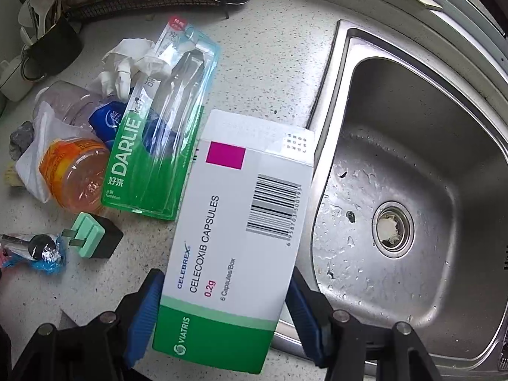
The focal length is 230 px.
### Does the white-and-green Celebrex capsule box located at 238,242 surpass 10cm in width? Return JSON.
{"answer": false}

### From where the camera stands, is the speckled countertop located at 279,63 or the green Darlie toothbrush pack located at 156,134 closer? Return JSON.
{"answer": "green Darlie toothbrush pack"}

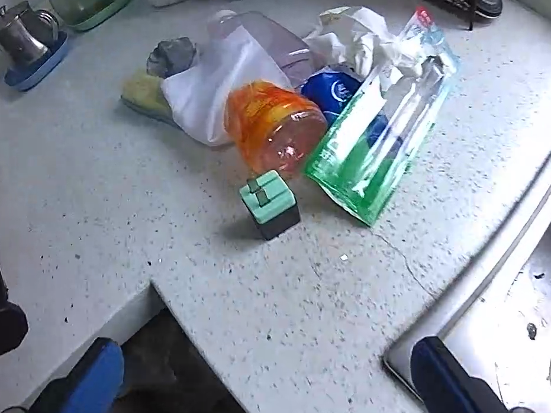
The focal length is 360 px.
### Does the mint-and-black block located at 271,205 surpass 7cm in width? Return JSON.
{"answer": false}

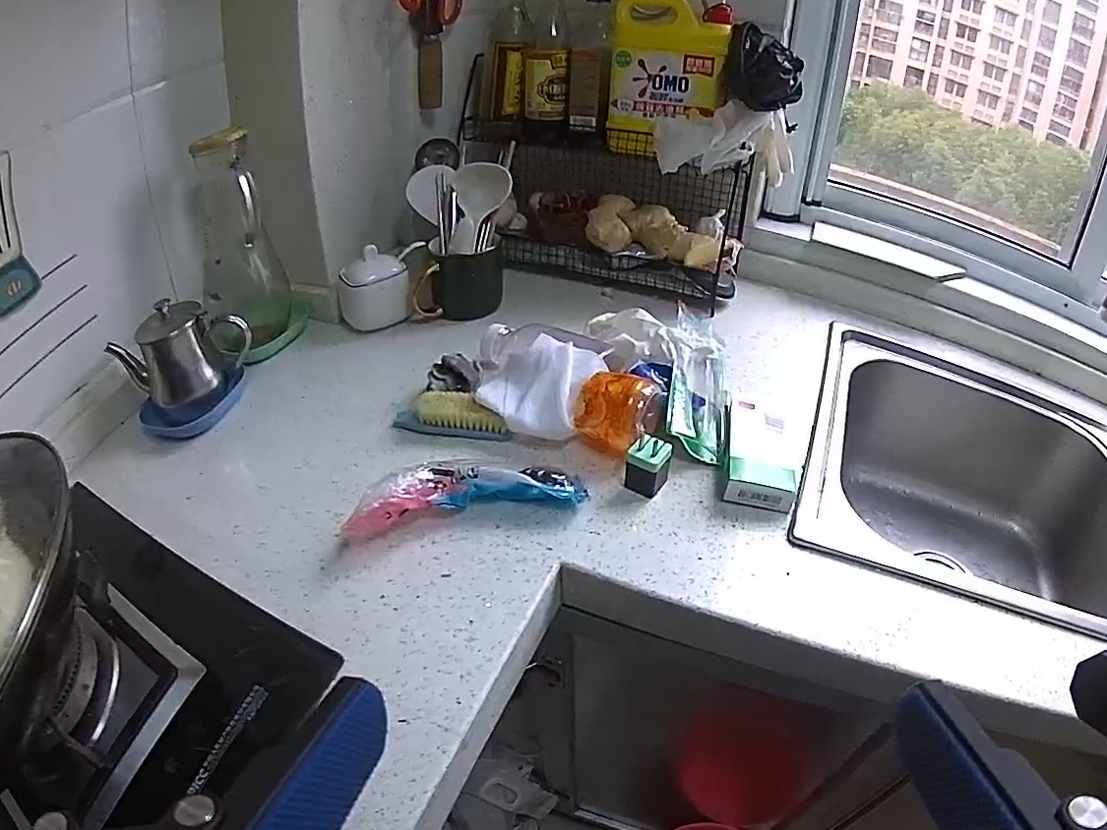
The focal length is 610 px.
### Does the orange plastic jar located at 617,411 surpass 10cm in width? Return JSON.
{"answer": false}

